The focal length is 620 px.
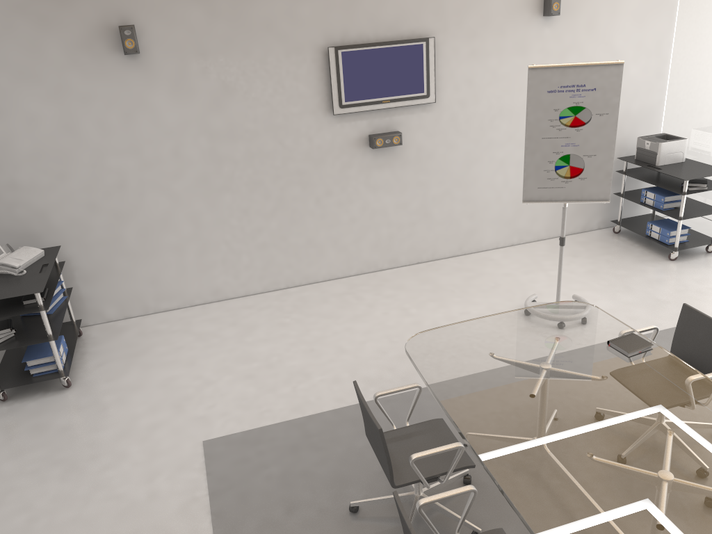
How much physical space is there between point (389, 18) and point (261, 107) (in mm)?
1389

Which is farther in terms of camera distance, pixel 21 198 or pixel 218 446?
pixel 21 198

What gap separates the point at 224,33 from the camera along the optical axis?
5.16 metres

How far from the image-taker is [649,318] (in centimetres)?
519

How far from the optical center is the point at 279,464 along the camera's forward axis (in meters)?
3.86

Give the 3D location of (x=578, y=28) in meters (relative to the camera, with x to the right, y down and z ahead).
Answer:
(2.19, -2.35, 6.08)

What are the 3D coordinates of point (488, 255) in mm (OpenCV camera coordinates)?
(1421, -123, 6614)

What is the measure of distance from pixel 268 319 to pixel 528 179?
8.46ft

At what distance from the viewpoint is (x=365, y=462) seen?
12.5ft

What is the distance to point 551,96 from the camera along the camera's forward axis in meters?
4.59

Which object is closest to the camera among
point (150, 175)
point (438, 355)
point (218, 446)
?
point (438, 355)

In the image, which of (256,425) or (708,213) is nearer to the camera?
(256,425)

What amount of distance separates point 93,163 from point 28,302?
4.36 ft

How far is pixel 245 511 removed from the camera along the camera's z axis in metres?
3.52

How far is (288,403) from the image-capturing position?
4.44 meters

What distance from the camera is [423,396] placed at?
440 centimetres

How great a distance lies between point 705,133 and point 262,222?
4.54 m

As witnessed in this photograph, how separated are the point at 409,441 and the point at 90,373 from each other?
9.66 feet

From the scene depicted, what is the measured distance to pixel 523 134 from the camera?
6338 millimetres

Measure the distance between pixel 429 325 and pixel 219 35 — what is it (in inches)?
119

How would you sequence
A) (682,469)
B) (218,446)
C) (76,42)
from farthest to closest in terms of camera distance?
(76,42) > (218,446) > (682,469)

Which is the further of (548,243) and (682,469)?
(548,243)

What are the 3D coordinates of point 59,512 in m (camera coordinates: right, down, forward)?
(-1.74, 1.44, 3.62)
